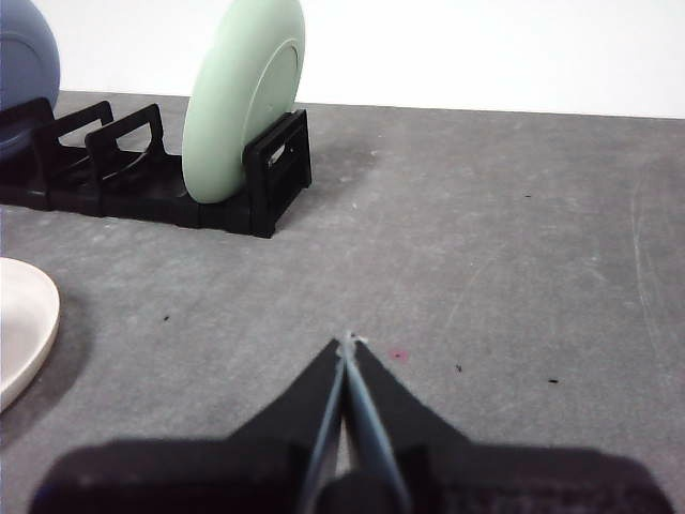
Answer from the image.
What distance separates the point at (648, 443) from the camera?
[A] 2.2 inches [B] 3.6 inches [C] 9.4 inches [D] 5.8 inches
[C] 9.4 inches
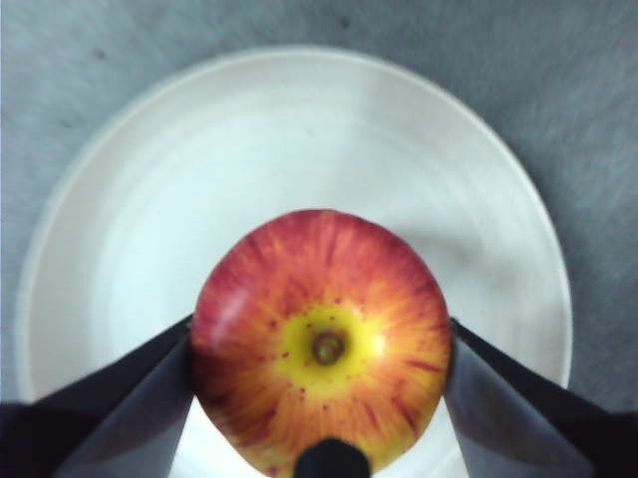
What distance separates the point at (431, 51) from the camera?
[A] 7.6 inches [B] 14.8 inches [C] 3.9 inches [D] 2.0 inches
[A] 7.6 inches
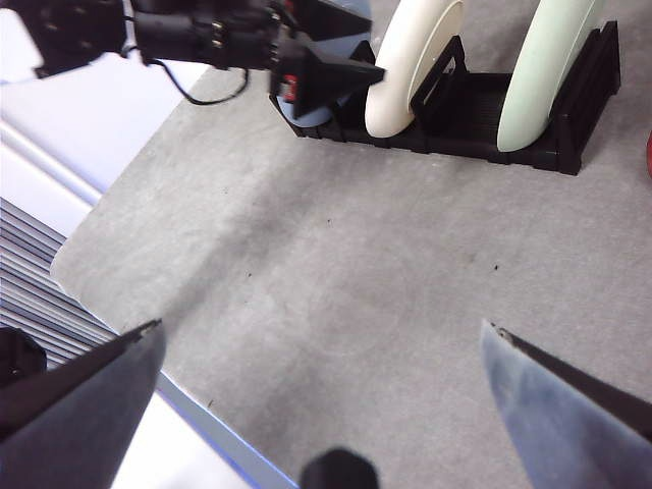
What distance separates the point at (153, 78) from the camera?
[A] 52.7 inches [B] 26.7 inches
[A] 52.7 inches
